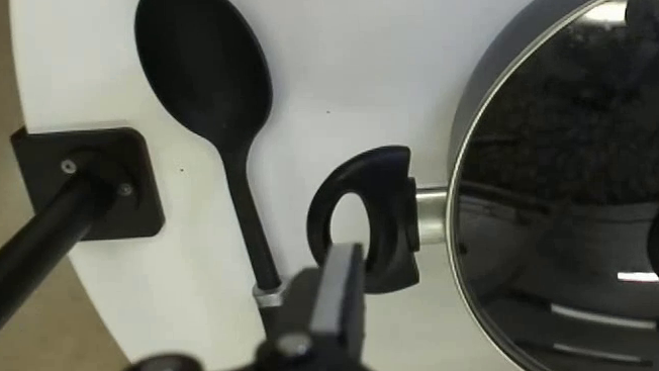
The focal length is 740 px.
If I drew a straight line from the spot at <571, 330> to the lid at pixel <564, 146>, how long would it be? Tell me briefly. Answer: Estimated: 116 millimetres.
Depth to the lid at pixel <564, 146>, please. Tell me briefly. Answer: About 449 millimetres.
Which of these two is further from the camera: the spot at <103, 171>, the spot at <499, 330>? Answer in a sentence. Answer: The spot at <103, 171> is further away.
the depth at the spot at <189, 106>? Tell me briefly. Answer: Roughly 452 millimetres from the viewpoint.
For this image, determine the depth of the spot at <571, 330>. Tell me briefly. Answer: 453 millimetres.
